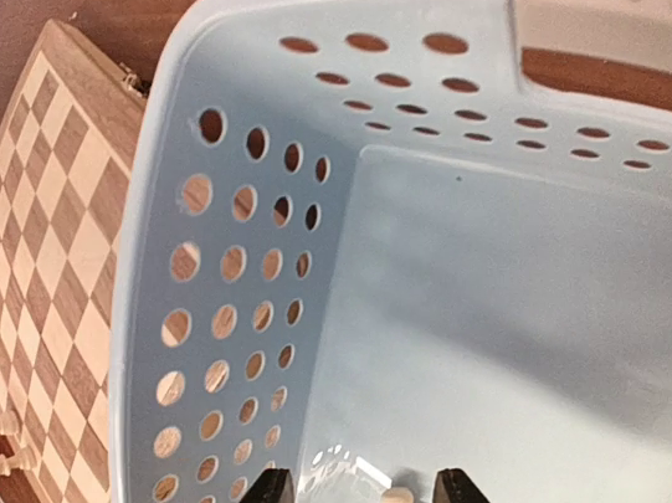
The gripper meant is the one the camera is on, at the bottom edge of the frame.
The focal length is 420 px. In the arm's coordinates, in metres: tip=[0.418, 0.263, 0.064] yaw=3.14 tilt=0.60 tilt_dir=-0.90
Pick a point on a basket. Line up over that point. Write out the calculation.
Basket: pixel (409, 262)
Spot straight below the gripper: (417, 431)
Gap right in the picture: about -0.002 m
Gap up in the picture: about 0.057 m
Picture right, in the arm's axes = (cos(yaw), sin(yaw)) = (cos(3.14), sin(3.14)) = (-1.000, 0.002)
Picture up, in the arm's axes = (-sin(yaw), cos(yaw)) = (-0.002, -1.000)
Move = gap right * picture right + gap up * picture up = -0.002 * (-1.000, 0.002) + 0.057 * (-0.002, -1.000) = (0.002, -0.057) m
Goal = tip + move = (0.418, 0.263) + (0.002, -0.057) = (0.420, 0.206) m
Length of the move = sqrt(0.002^2 + (-0.057)^2) = 0.057 m
Lined up to begin with (within 0.02 m)? 0.057 >= 0.02, so no
